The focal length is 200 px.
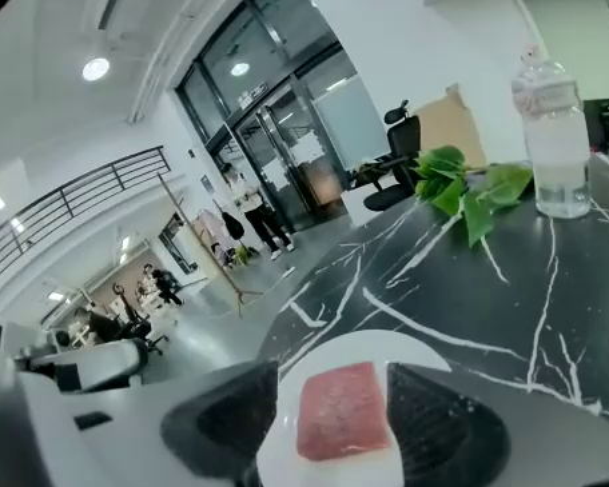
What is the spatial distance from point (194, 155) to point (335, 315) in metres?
4.967

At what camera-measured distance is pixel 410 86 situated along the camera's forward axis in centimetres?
199.7

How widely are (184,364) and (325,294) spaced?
7.626ft

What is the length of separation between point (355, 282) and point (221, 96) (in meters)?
4.926

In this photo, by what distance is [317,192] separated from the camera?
3755 millimetres

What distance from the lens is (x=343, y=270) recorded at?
32.5cm

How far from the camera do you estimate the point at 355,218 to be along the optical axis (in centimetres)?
277.2

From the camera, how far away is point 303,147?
3.433m

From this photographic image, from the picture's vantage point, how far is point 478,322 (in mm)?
122

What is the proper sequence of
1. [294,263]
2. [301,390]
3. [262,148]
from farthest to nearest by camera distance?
[262,148] → [294,263] → [301,390]

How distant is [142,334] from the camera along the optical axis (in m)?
2.405

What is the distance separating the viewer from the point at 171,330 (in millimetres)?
2951

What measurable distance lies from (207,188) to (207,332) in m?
3.298

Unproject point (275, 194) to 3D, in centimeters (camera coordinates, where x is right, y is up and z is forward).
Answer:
(-59.5, 102.2, 416.1)

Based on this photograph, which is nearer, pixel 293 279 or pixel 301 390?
pixel 301 390

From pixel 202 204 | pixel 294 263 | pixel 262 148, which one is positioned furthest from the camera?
pixel 202 204

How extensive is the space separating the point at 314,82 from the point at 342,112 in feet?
2.314

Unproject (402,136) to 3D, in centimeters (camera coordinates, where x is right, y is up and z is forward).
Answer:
(86.3, 98.9, 161.9)

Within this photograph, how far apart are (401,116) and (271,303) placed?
2.218 m

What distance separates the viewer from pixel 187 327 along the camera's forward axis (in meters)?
2.697

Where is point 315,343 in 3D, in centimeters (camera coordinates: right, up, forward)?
(1.1, -11.0, 20.6)

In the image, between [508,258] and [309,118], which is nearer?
[508,258]

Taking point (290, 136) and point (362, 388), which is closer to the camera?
point (362, 388)
